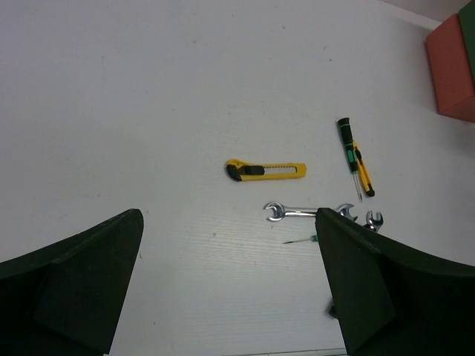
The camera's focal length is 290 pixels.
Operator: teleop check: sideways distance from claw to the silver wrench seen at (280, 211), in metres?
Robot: Roughly 0.065 metres right for the silver wrench seen at (280, 211).
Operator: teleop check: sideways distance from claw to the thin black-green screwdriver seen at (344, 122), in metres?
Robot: Roughly 0.185 metres right for the thin black-green screwdriver seen at (344, 122).
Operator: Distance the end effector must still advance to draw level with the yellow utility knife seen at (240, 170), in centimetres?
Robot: 18.8 centimetres in the pointing direction.
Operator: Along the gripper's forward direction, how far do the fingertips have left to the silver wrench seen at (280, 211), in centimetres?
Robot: I'd say 15.0 centimetres.
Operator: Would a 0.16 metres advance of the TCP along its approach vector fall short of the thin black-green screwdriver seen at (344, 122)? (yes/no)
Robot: yes
